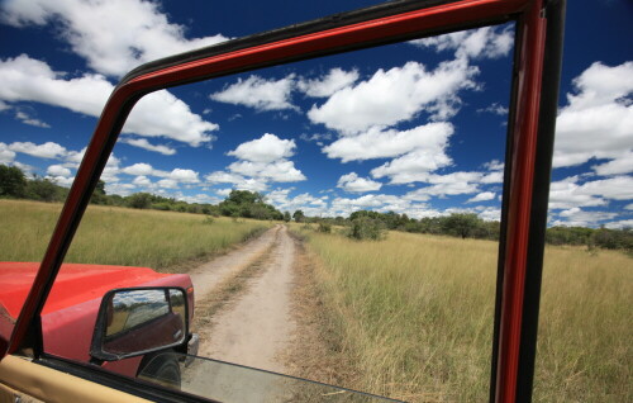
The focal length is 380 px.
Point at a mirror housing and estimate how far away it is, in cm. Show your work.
Pixel: (139, 322)
Opposite edges: (93, 339), (188, 306)
Size in pixels = sqrt((188 - 93)^2 + (339 - 306)^2) = 101 px
Physical size: about 21.0 cm
Distance = focal length * physical size / size in pixels = 380 * 21.0 / 101 = 79.0 cm
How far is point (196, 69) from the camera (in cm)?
58.4
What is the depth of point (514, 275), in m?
0.47
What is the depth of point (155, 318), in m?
0.83
